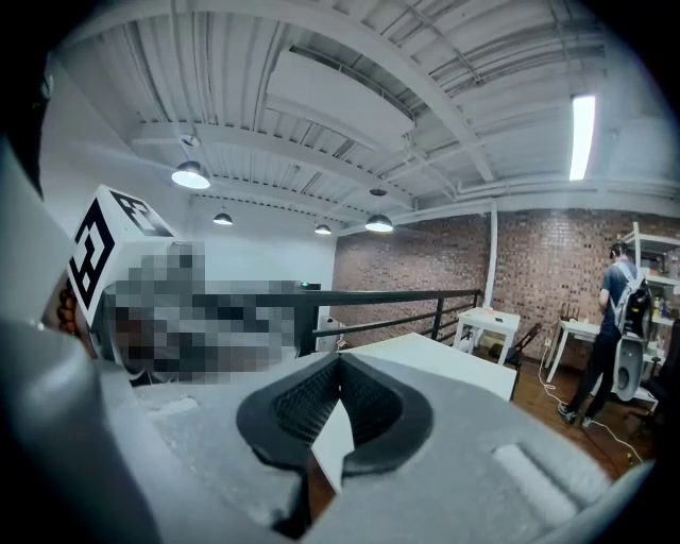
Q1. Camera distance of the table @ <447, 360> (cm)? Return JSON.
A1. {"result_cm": 57.6}

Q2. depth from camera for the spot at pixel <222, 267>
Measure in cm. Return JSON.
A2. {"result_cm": 419.1}

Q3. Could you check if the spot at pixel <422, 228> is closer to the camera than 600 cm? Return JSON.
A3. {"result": true}

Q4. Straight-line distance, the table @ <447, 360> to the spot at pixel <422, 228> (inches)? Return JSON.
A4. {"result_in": 130.4}

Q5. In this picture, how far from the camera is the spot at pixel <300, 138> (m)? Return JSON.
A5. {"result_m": 1.862}

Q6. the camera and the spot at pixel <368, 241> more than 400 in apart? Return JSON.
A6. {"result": false}

